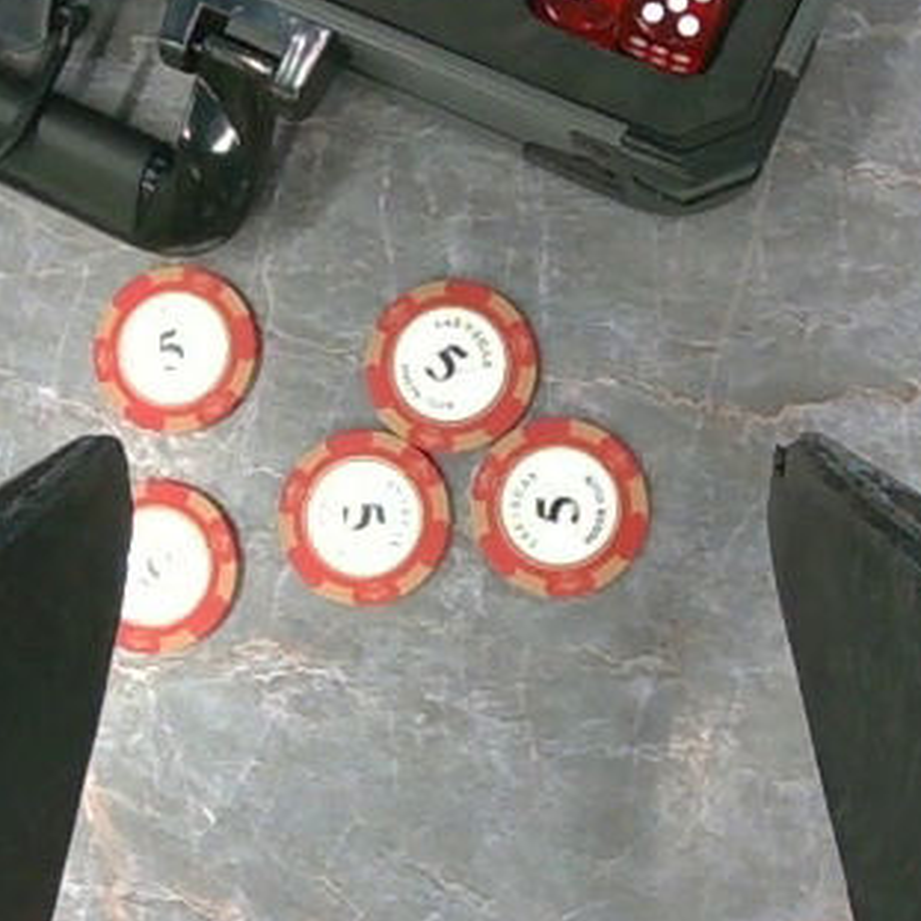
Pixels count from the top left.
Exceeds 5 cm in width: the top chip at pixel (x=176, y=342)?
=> no
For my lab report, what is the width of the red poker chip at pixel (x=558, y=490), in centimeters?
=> around 4.0 cm
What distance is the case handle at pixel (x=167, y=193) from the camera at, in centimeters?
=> around 28.7 cm
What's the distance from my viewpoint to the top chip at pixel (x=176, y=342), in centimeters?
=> around 30.4 cm
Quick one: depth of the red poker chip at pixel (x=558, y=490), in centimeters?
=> around 29.0 cm
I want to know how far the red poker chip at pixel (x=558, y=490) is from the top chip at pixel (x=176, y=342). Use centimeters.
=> around 9.6 cm
